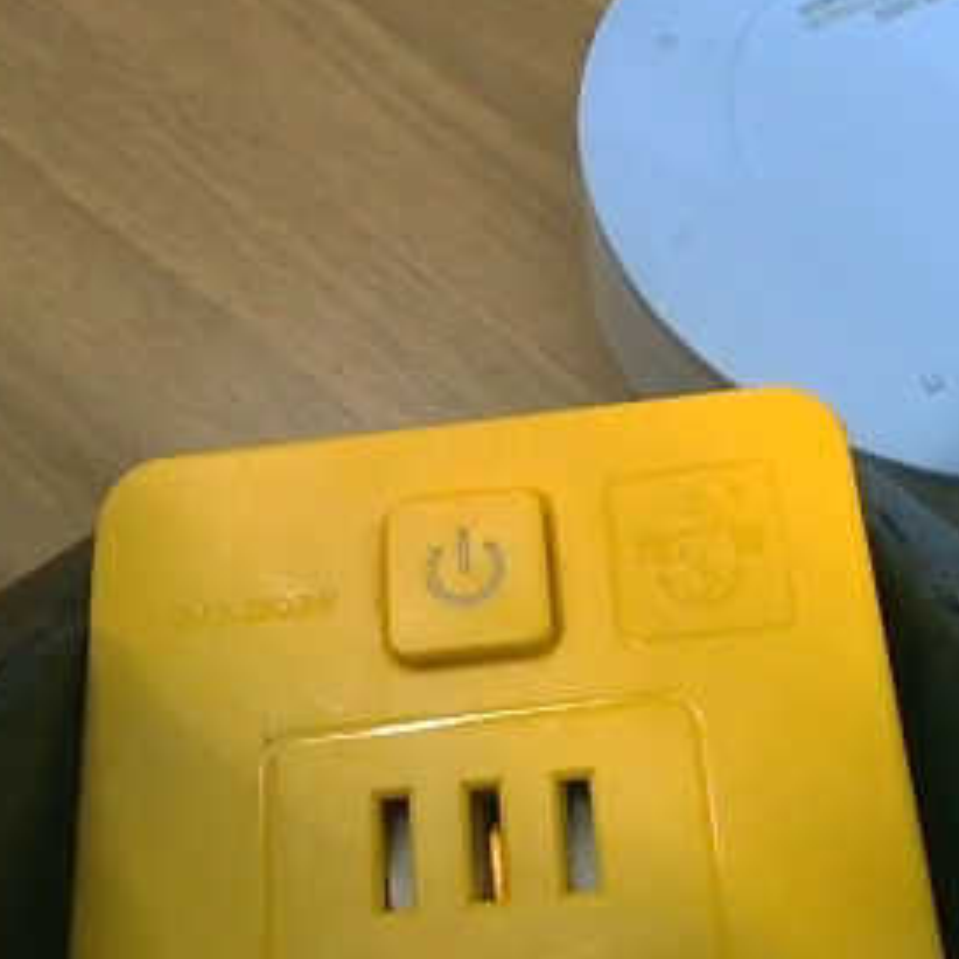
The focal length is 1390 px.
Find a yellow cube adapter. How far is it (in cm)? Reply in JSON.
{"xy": [502, 824], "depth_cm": 9.2}
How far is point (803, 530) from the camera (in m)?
0.10
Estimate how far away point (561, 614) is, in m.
0.10
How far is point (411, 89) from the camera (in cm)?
20.9
